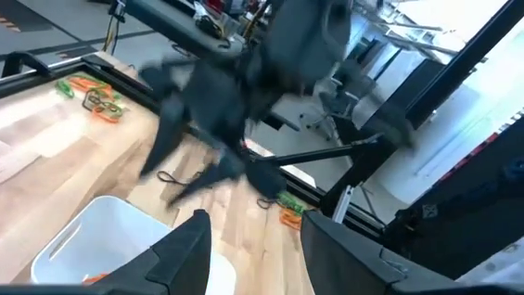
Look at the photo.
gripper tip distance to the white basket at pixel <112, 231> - 33 cm.
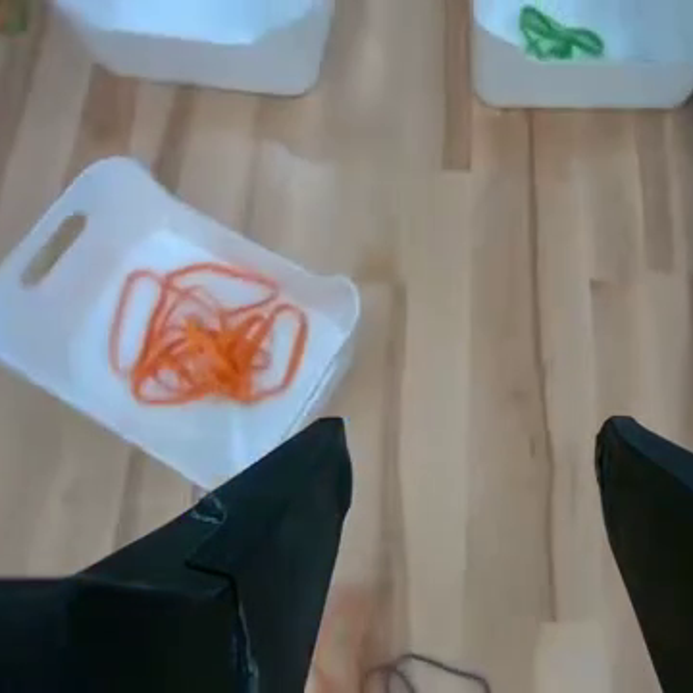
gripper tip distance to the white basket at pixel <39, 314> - 39 cm.
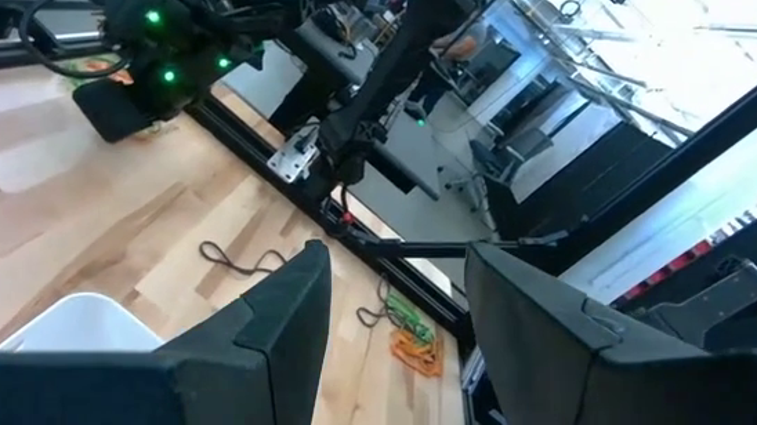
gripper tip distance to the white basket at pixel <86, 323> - 28 cm.
